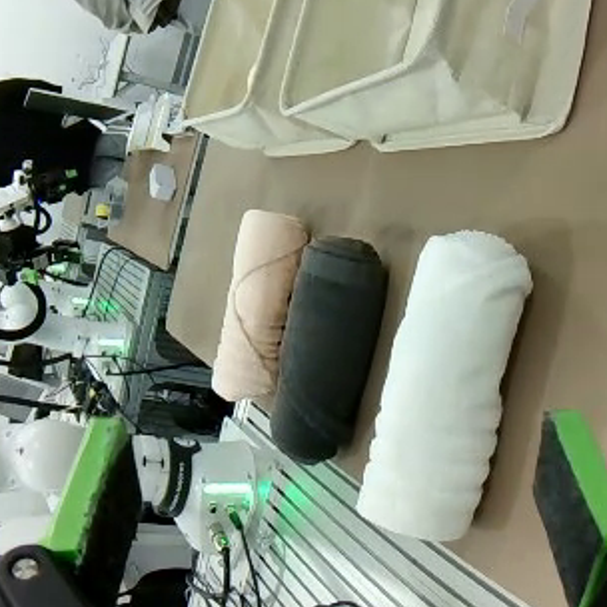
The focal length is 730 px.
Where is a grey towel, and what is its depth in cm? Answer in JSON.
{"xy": [326, 344], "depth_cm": 63.3}
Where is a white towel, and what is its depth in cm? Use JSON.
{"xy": [444, 378], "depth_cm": 47.1}
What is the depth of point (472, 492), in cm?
47.4
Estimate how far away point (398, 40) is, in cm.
73.2
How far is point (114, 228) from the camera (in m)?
2.702
